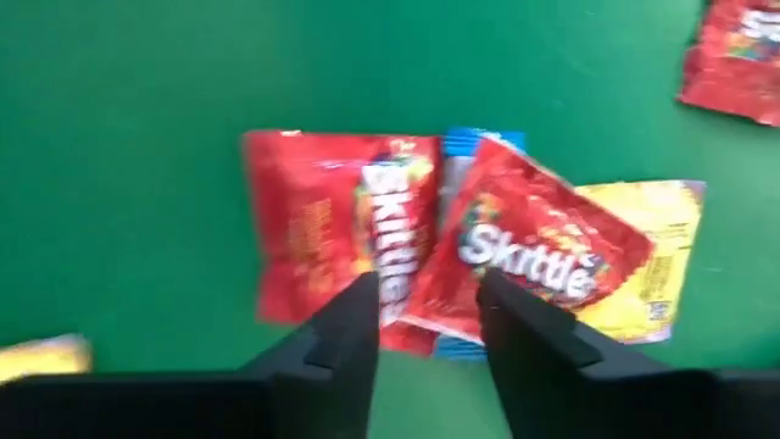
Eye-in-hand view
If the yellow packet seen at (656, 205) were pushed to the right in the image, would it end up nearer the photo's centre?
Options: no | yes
no
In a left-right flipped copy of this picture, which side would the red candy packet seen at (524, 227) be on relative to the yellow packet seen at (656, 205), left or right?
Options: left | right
right
